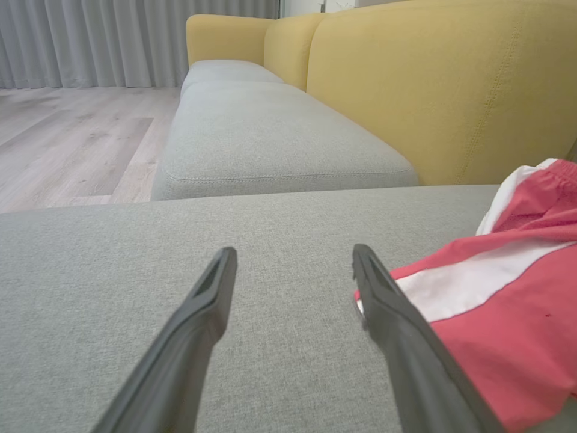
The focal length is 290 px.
The spot at pixel 157,129 closer than 300 centimetres to the lens? Answer yes or no.
Yes
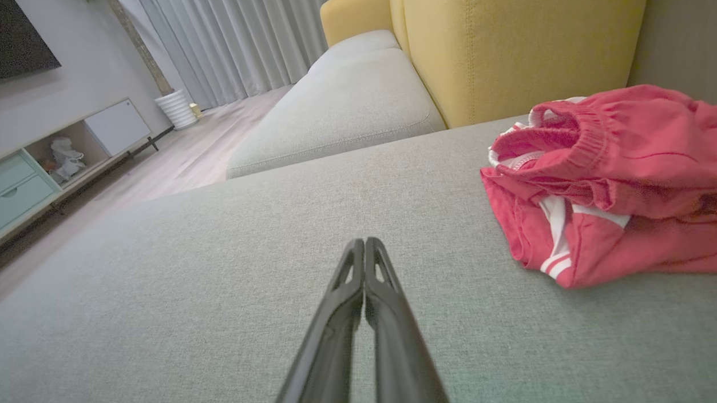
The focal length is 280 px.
The spot at pixel 63,133 closer than 92 centimetres to the lens? Answer yes or no.
No
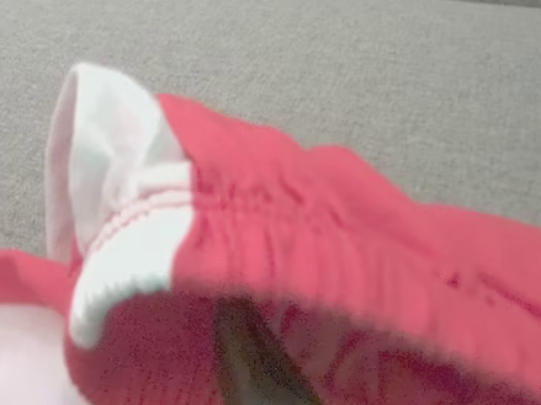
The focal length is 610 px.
The spot at pixel 427,67 closer than 13 centimetres to the lens? Answer yes or no.
No
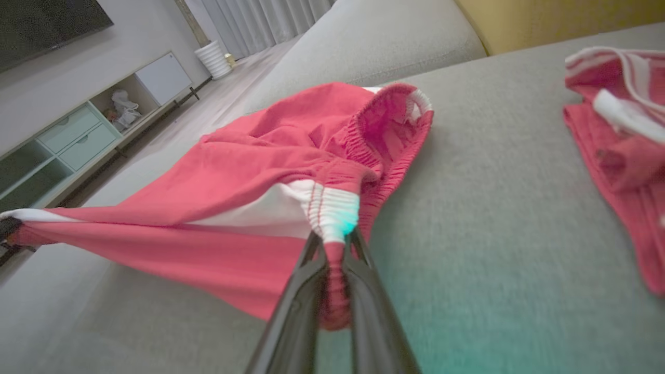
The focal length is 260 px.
The spot at pixel 82,314 closer than 10 centimetres to the lens? Answer yes or no.
No
